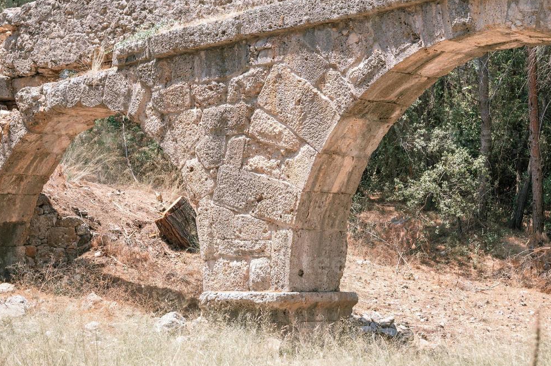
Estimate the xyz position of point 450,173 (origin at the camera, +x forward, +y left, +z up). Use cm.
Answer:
(1168, -259, 15)

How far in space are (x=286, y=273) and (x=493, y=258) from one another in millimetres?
6349

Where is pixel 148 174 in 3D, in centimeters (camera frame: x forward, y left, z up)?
(1379, 223, 15)

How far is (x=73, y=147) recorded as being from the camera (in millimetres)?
14086

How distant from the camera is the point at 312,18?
5.82 meters

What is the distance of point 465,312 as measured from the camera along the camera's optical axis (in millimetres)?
9582

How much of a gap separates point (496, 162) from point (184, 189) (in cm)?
527

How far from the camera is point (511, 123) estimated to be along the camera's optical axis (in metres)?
13.3

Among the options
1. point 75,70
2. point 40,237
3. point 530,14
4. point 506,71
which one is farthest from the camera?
point 506,71

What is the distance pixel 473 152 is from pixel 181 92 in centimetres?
764

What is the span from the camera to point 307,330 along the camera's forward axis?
20.1ft

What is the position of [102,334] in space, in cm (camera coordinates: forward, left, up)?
(646, 142, -125)

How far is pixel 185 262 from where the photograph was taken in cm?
1029

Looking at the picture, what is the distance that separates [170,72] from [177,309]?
8.80 ft

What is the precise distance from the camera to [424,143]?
1237 cm

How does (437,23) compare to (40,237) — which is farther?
(40,237)

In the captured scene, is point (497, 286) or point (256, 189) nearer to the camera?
point (256, 189)

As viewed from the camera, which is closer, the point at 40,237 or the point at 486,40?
the point at 486,40

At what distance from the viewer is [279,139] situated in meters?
6.07

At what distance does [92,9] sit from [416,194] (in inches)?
233

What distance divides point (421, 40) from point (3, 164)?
500cm

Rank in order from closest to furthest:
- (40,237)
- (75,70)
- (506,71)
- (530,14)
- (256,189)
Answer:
1. (530,14)
2. (256,189)
3. (75,70)
4. (40,237)
5. (506,71)

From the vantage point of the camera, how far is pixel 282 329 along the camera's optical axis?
237 inches
